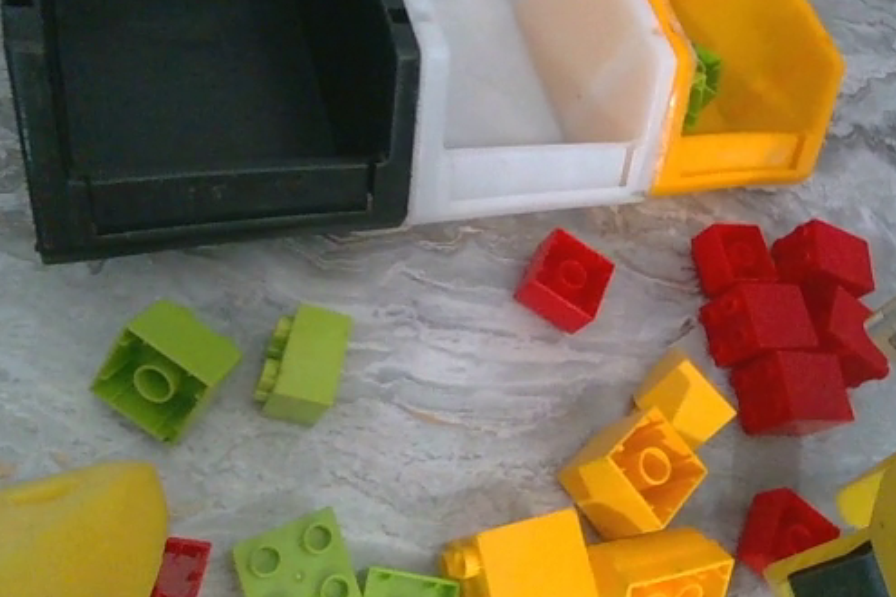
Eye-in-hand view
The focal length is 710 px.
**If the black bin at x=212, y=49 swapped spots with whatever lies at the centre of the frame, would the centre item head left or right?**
left

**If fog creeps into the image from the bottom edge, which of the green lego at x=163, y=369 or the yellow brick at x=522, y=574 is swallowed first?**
the yellow brick

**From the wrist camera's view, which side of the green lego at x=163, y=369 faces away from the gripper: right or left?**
left

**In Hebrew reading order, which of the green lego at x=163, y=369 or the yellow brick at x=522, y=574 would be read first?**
the yellow brick

